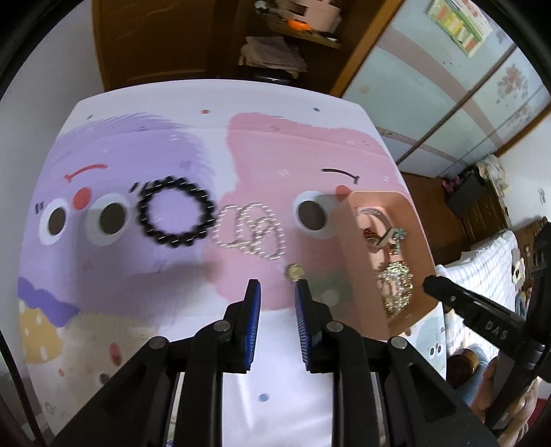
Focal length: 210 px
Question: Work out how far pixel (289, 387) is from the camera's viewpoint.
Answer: 183 millimeters

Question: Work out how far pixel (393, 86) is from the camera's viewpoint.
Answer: 670 millimeters

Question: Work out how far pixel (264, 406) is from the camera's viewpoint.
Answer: 168 millimeters

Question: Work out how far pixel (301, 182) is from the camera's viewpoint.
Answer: 282 millimeters

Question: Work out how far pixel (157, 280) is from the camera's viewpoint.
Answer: 190 millimeters

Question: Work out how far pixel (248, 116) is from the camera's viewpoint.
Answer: 305 millimeters

